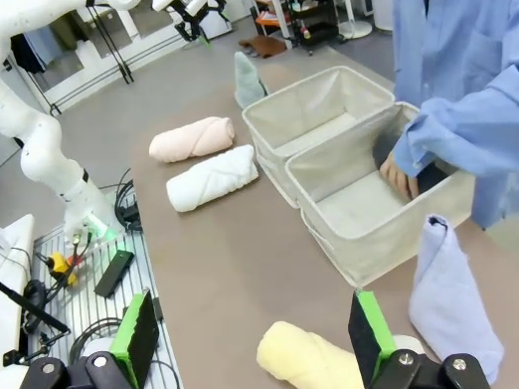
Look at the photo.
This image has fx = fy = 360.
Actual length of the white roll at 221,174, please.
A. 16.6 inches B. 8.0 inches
B
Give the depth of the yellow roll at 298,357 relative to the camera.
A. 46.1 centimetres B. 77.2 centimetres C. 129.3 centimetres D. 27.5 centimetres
A
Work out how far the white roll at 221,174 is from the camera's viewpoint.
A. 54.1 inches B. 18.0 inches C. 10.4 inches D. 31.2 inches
D
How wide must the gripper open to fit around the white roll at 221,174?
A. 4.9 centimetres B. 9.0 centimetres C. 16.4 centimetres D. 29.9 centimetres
B
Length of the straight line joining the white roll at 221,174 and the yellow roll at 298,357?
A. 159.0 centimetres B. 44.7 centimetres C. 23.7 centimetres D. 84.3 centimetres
B
